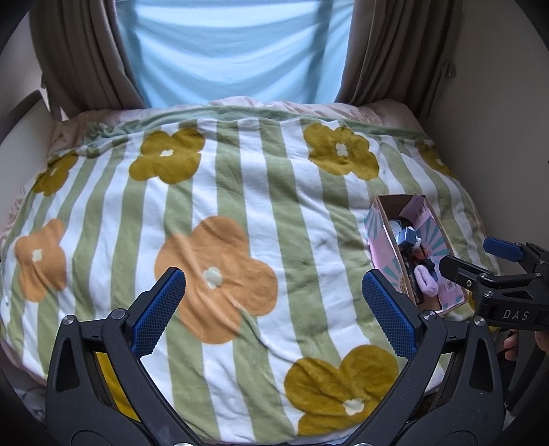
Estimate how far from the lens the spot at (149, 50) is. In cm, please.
approx. 66.2 cm

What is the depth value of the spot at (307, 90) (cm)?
approx. 102.1 cm

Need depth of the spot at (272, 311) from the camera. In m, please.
approx. 0.395 m

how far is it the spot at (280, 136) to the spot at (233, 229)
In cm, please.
approx. 37.0 cm

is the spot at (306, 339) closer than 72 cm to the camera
yes

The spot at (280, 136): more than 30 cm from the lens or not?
yes

